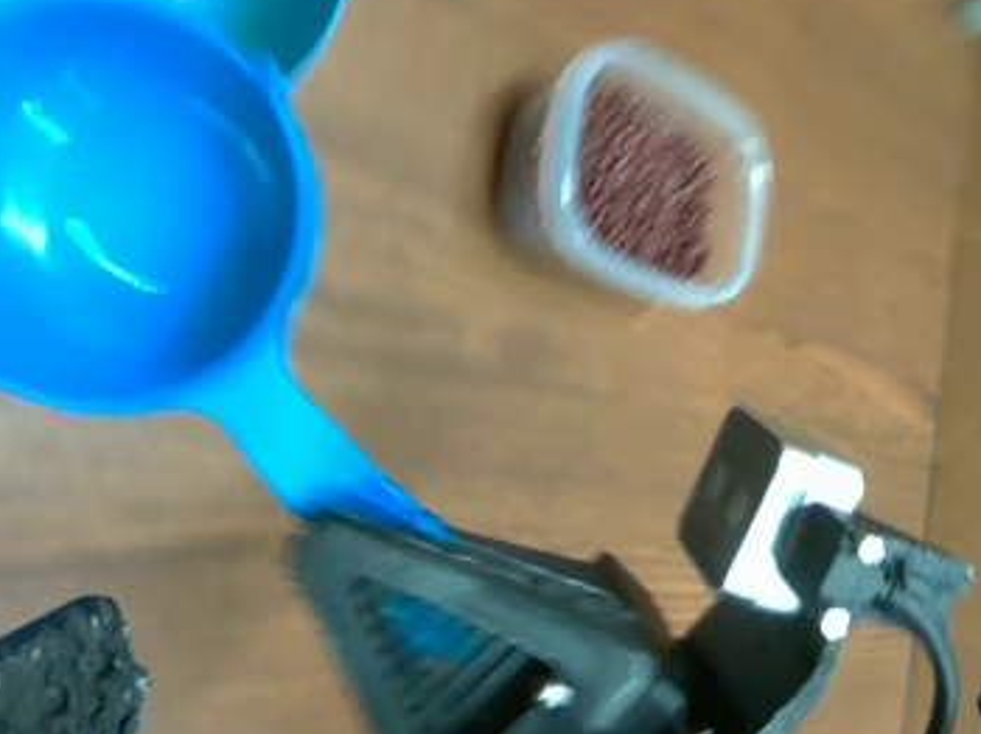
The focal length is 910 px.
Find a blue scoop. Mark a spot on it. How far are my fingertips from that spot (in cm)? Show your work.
Where the fingertips would meet: pixel (576, 652), depth ≈ 9.5 cm
Blue scoop: pixel (88, 191), depth ≈ 20.5 cm
Ahead = object depth - fingertip depth = 20.5 - 9.5 = 11.0 cm
Right of the fingertips ≈ -11.2 cm
Down from the fingertips ≈ -6.5 cm
Distance = √(ahead² + right² + down²) = √(11.0² + (-11.2)² + (-6.5)²) = 17.0 cm
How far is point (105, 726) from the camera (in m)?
0.090
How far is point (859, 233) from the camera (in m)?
0.774
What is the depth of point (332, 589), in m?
0.197
